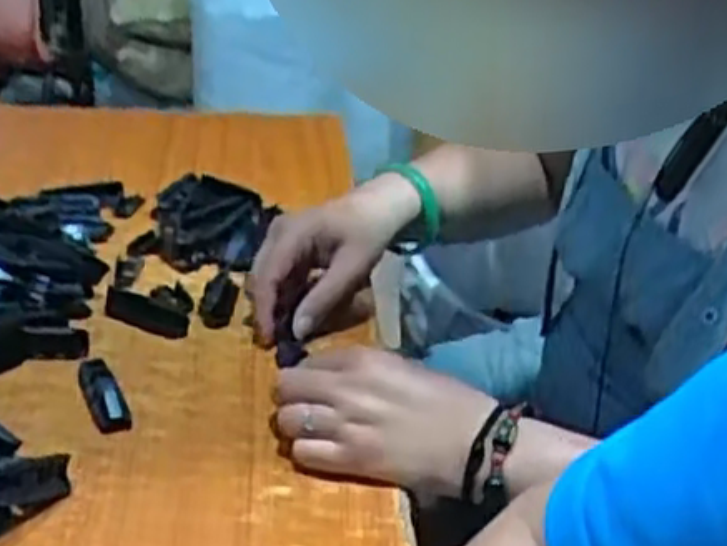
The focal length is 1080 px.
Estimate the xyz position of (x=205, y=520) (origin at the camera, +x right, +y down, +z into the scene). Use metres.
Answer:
(-0.087, 0.136, 0.586)

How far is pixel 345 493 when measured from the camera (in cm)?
61.0

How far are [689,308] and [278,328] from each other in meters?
0.283

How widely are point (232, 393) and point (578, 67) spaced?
0.399 metres

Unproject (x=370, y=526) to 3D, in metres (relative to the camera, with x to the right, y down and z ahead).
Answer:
(0.004, 0.140, 0.585)

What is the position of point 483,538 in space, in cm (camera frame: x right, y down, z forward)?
(4.2, 9.3, 36.8)

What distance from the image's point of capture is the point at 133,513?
58.5 centimetres

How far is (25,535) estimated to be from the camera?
563 millimetres

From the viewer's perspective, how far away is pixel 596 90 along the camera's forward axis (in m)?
0.939

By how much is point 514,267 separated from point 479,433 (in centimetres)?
52.9

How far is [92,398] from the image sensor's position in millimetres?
674

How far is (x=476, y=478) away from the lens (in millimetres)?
615

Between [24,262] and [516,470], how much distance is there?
0.395m

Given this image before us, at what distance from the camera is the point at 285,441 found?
641mm

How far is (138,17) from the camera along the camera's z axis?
283.9cm

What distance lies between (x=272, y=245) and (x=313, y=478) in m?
0.229

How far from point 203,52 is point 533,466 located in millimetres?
2365

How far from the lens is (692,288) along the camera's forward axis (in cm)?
65.2
